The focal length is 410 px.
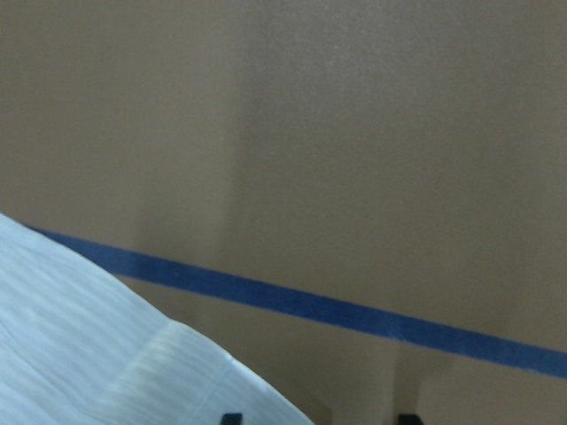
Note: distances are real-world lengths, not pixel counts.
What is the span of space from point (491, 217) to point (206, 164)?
0.358 ft

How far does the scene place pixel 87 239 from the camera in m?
0.155

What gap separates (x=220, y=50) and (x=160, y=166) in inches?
1.91

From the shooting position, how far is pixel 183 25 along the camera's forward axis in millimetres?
150

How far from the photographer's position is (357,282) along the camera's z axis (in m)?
0.156

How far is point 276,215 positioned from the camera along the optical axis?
15.4 centimetres

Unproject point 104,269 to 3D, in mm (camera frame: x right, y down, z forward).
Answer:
(-68, 22, 155)

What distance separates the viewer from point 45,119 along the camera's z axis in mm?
152

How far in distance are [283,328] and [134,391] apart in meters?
0.061

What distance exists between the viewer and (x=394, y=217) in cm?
15.5

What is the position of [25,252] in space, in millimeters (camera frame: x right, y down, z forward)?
(-97, 16, 153)

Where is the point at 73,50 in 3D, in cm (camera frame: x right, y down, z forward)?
(-7.8, -5.9, 15.0)

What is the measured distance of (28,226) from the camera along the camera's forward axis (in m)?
0.154

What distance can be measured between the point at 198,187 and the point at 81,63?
6.2cm

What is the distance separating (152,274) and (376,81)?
0.111m

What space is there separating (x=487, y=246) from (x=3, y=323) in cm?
18.5

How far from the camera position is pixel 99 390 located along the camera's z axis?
6.06 inches

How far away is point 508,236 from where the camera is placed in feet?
0.510
